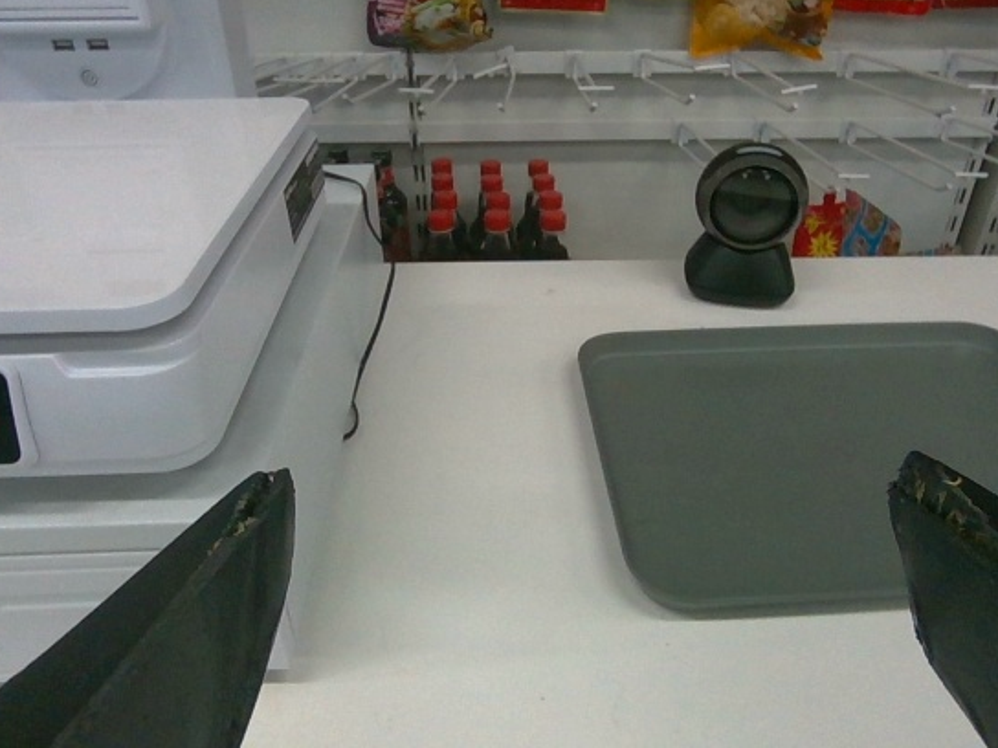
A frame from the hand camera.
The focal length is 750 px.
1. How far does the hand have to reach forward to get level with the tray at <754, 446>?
about 30.4 centimetres
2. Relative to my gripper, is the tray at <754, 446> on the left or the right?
right
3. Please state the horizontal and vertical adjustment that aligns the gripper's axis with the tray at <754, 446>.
14.4 centimetres to the right, 24.6 centimetres down
